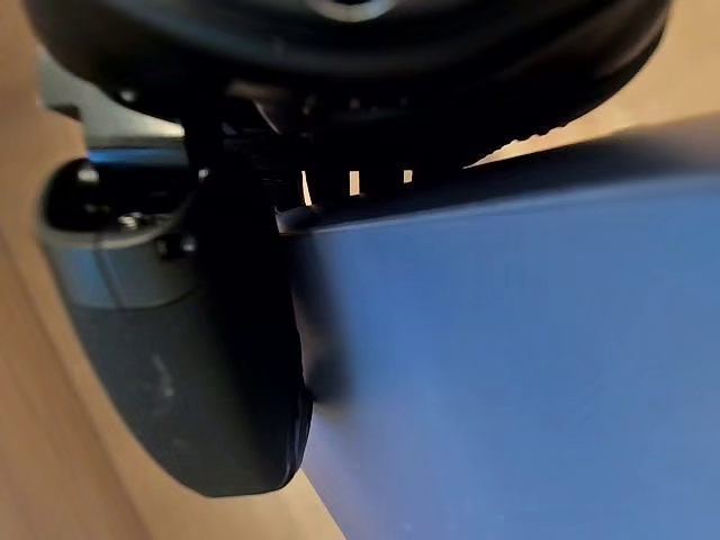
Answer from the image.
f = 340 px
How far into the scene is the spot at pixel (153,458), counting from the camera?
Options: 110 mm | 66 mm
66 mm
Please tell me whether the spot at pixel (386,502) or the spot at pixel (689,137) is farther from the camera.
Options: the spot at pixel (689,137) | the spot at pixel (386,502)
the spot at pixel (386,502)
How far into the scene is the spot at pixel (203,299), counting from the camera?
Options: 28 mm | 94 mm | 51 mm
51 mm
Say whether the spot at pixel (232,484) is located less than 50 mm from the camera that shot this.
Options: No | Yes
No
Find the distance between the spot at pixel (540,299) and the camera.
Options: 87 mm | 40 mm | 190 mm | 18 mm
40 mm
Let me know the depth of the spot at pixel (646,47).
Options: 16 mm | 29 mm | 94 mm | 53 mm
53 mm
If you measured straight from the spot at pixel (203,299) to the spot at pixel (540,299) with a ruler, what would you get?
Options: 84 mm | 25 mm | 46 mm
46 mm
